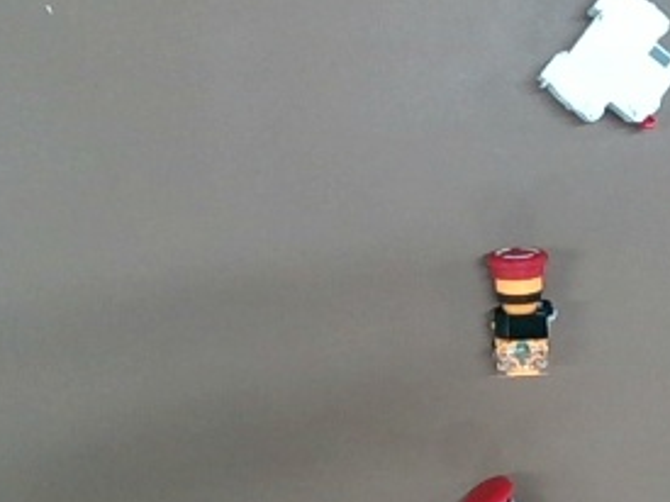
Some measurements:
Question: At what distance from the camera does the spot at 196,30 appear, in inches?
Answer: Approx. 23.9 in

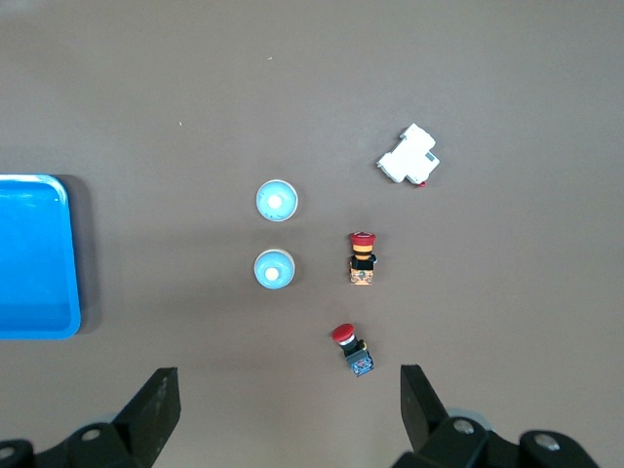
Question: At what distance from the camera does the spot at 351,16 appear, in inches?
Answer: Approx. 21.5 in

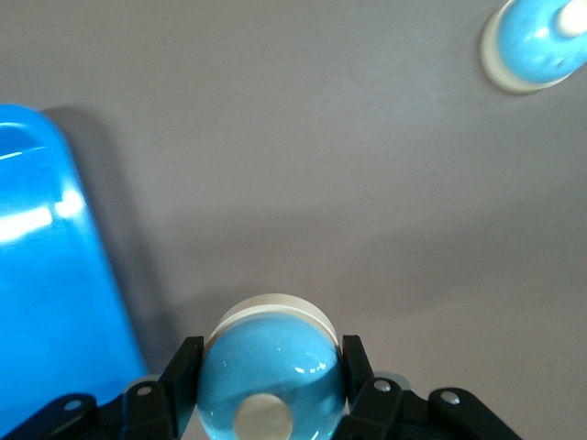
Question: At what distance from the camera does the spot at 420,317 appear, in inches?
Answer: Approx. 10.7 in

